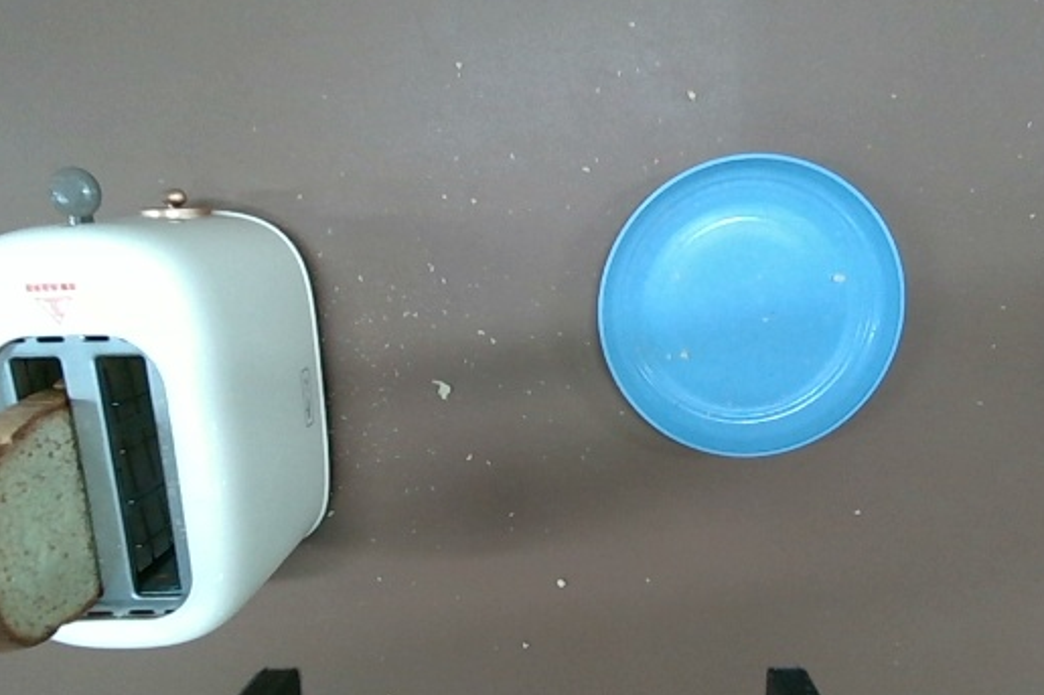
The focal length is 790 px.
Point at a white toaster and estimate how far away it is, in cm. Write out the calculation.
Position in the image: (171, 313)
Opposite edges: (120, 220), (165, 645)
Size in pixels = sqrt((165 - 120)**2 + (645 - 220)**2) = 427 px
Physical size ~ 21.9 cm
Depth = focal length * physical size / size in pixels = 790 * 21.9 / 427 = 40.5 cm
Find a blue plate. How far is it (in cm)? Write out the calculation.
Position in the image: (753, 278)
Opposite edges: (599, 304), (903, 304)
Size in pixels = 903 - 599 = 304 px
Physical size ~ 19.8 cm
Depth = focal length * physical size / size in pixels = 790 * 19.8 / 304 = 51.5 cm
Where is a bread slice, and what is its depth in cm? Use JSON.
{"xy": [15, 556], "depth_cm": 34.7}
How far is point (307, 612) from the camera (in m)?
0.58
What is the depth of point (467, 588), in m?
0.58
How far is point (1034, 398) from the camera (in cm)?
55.0
